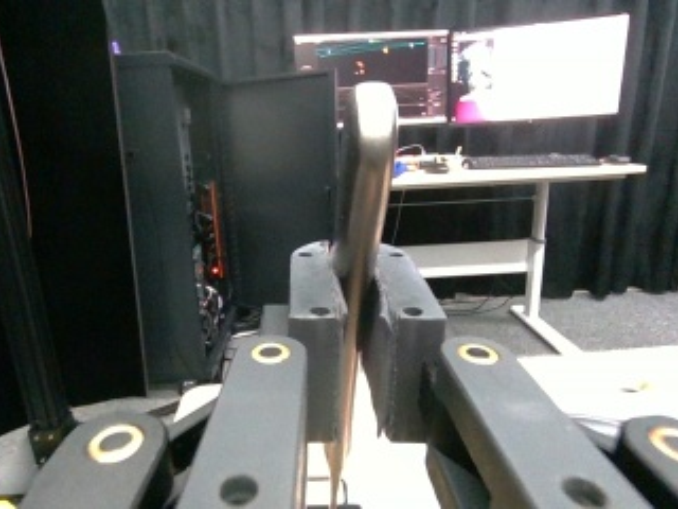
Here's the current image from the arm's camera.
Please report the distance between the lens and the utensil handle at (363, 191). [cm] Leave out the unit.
8.5
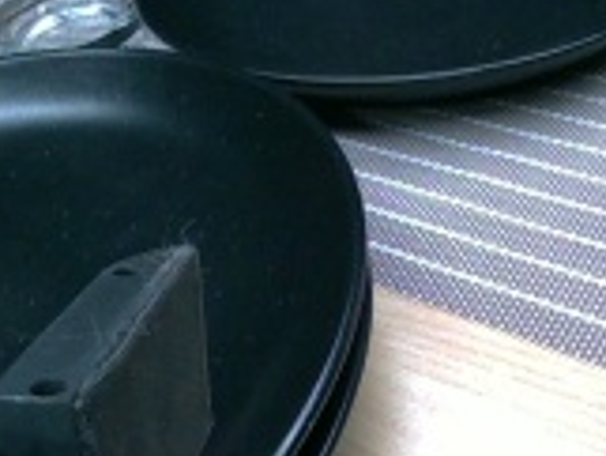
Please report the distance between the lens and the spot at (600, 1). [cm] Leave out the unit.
28.6
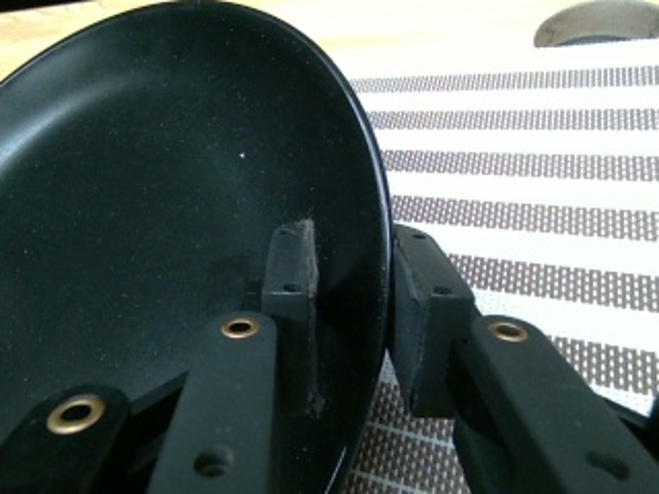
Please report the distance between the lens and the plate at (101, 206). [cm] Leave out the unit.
17.5
